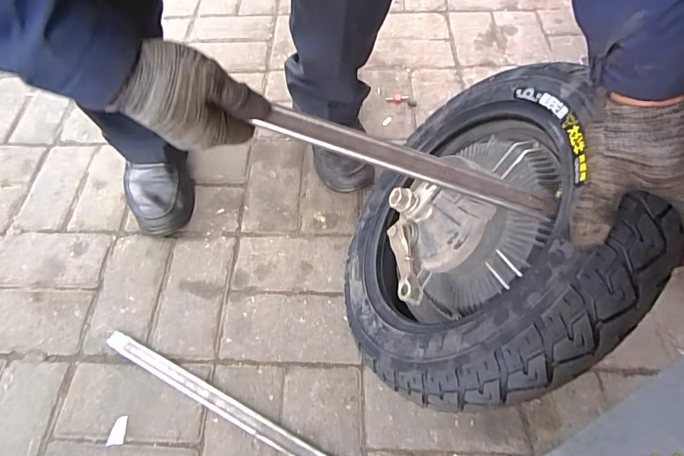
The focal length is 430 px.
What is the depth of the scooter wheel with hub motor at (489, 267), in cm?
46.7
